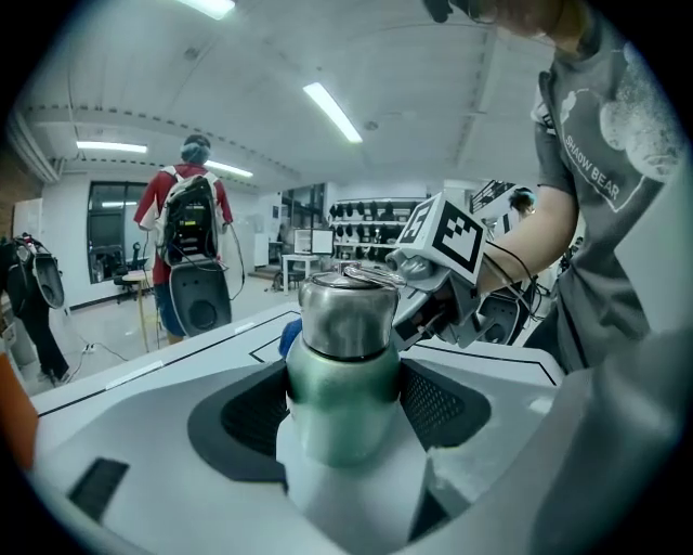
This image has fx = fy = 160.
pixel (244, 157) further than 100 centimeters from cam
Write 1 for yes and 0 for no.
1

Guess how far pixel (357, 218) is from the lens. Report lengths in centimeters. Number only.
318.2

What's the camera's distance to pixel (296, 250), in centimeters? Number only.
303.2

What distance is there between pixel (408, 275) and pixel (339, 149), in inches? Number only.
144.7

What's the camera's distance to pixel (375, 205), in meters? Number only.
2.923

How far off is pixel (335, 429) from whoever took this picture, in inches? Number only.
2.5

